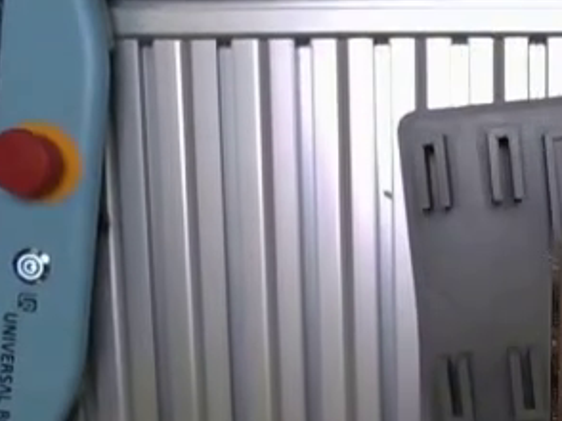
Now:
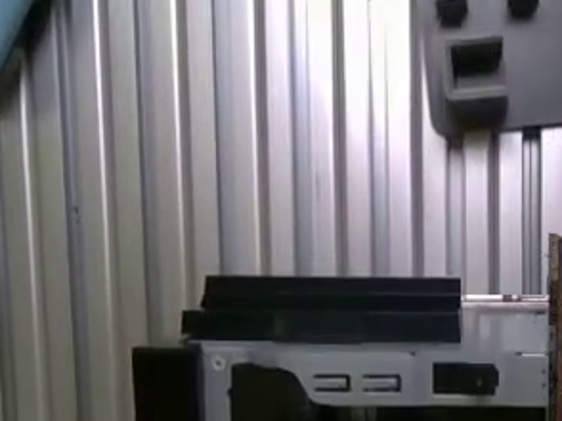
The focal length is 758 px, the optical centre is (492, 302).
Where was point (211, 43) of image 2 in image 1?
out of view
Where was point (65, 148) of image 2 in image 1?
out of view
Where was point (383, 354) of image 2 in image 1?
out of view
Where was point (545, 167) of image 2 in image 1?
out of view
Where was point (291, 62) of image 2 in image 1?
out of view
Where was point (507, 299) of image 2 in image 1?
out of view
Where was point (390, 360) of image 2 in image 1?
out of view
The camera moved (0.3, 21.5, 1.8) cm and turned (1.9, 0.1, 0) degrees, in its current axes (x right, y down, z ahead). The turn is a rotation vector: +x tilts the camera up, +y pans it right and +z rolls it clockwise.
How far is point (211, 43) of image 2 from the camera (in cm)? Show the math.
In image 1: out of view, so can't triangulate
Depth by eye ≈ 38.0 cm
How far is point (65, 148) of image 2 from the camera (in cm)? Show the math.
In image 1: out of view, so can't triangulate
Depth by eye ≈ 38.6 cm
